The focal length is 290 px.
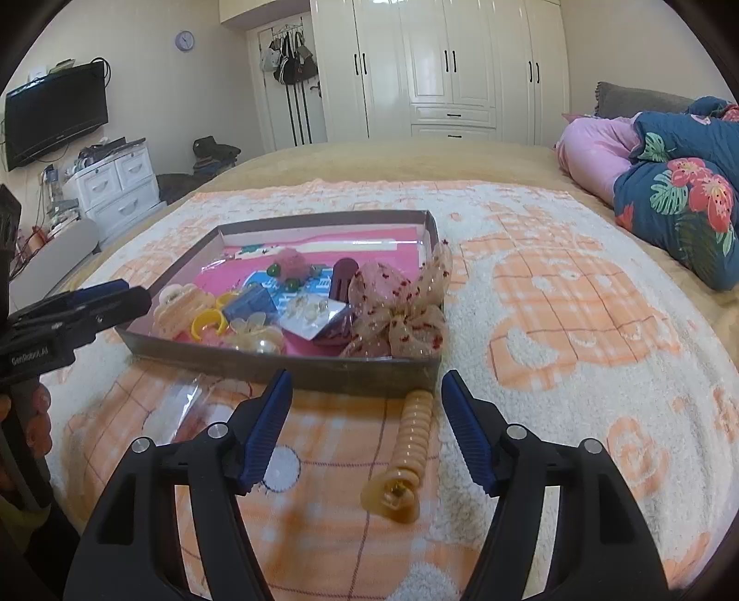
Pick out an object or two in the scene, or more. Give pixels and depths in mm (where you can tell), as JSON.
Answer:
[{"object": "tray", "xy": [296, 370]}, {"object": "beige spiral clip", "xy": [407, 453], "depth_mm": 129}]

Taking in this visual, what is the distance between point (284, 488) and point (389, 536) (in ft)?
0.20

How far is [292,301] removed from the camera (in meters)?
0.24

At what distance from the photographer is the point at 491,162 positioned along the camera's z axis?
2.558 feet

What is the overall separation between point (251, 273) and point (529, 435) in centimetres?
31.6

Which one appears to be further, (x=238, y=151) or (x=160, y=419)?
(x=238, y=151)

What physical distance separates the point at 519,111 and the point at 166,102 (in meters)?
3.05

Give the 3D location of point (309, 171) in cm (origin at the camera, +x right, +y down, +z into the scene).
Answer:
(-17.0, -39.4, 76.6)

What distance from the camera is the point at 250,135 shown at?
8.683 feet

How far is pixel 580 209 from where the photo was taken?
1.407 ft

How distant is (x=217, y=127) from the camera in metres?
2.10

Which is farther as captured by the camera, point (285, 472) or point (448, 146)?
point (448, 146)

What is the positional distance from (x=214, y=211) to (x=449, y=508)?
26.83 inches

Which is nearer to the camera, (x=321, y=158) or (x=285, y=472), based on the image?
(x=285, y=472)

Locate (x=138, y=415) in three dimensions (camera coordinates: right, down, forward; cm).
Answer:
(-18.7, 9.2, 16.3)

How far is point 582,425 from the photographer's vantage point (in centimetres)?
12.8

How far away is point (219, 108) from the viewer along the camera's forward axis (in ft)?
6.70

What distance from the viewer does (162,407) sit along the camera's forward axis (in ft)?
0.55
